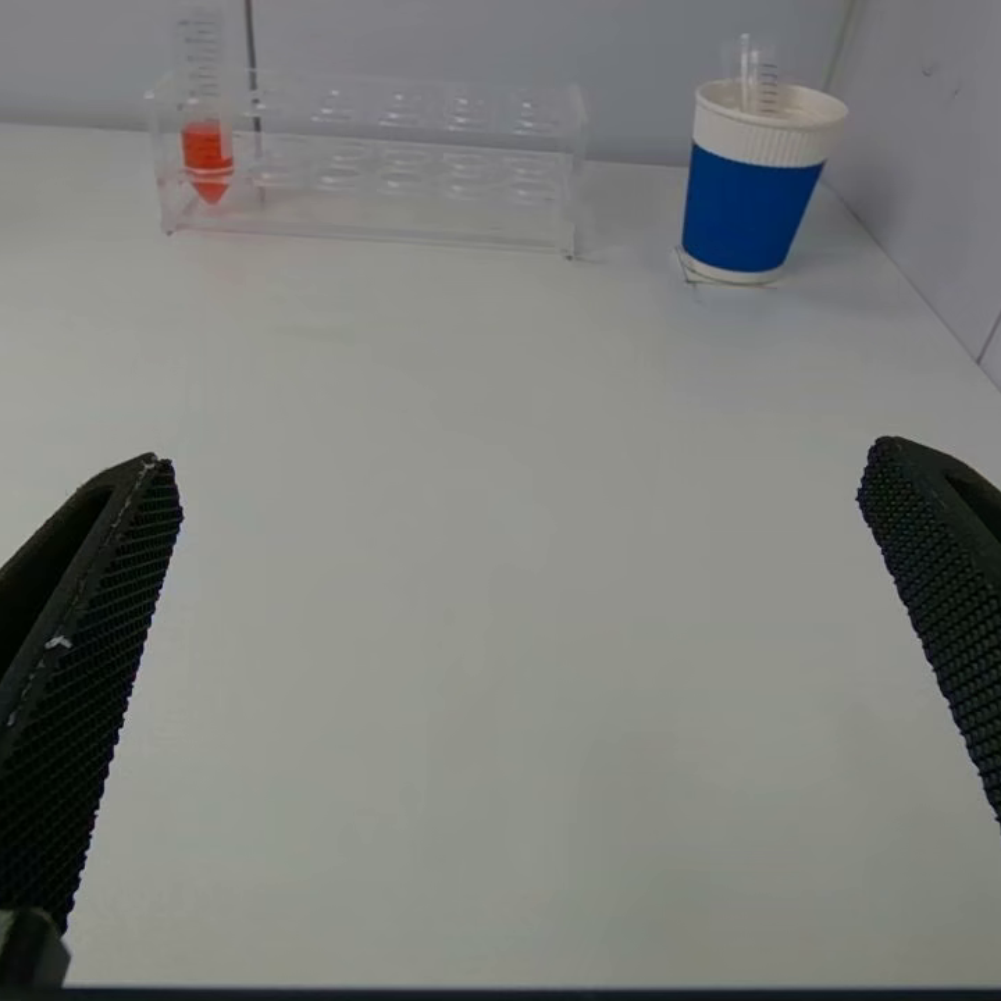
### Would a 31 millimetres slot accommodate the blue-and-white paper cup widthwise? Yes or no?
no

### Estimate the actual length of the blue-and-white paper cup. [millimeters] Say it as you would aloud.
eighty-eight millimetres

